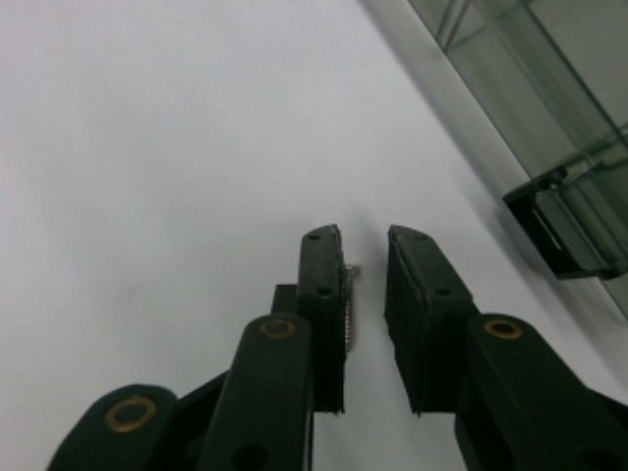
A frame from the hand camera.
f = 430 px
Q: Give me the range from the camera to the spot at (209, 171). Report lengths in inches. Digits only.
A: 4.9
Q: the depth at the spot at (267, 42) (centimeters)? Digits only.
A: 12.8
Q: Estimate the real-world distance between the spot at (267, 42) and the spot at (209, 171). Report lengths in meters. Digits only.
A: 0.043
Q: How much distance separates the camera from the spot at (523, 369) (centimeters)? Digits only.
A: 5.9
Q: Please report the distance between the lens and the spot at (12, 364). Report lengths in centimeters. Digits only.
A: 12.4
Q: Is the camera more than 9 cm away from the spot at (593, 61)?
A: yes
